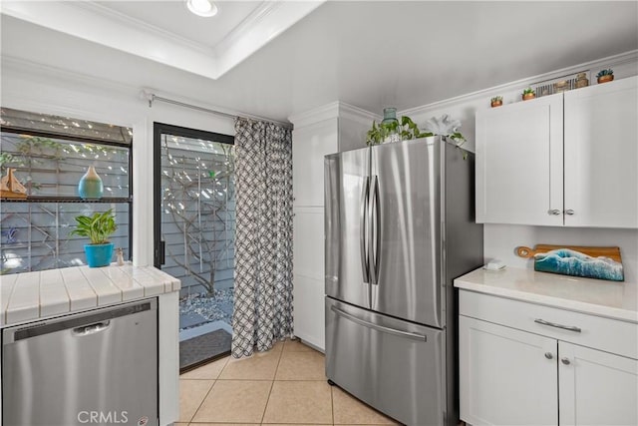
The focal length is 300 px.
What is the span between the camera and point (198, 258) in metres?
2.89

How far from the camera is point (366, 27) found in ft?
5.10

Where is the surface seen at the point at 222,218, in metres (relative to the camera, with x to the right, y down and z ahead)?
(-0.96, 0.06, 3.02)

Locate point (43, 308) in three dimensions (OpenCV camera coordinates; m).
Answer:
(-1.33, 0.46, 1.46)

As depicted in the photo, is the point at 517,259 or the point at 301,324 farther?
the point at 301,324

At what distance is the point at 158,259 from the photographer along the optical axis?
98.0 inches

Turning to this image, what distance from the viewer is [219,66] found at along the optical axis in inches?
80.6

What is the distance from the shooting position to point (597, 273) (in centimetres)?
189

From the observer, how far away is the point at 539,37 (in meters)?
1.65

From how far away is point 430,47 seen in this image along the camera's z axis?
1.75 metres

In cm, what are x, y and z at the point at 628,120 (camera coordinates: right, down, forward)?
(166, -50, 162)

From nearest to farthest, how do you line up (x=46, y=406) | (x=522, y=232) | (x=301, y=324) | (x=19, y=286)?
(x=46, y=406)
(x=19, y=286)
(x=522, y=232)
(x=301, y=324)

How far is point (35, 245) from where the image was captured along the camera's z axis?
2.17 metres

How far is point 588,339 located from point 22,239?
11.4 feet

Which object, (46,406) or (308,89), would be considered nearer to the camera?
(46,406)

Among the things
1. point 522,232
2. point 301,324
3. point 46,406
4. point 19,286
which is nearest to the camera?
point 46,406

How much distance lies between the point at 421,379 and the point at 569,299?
92cm

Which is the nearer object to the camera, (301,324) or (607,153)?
(607,153)

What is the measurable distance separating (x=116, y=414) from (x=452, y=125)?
9.00ft

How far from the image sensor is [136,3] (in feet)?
5.09

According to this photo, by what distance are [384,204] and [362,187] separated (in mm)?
219

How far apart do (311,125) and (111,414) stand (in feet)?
8.39

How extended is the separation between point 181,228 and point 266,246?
0.80 metres
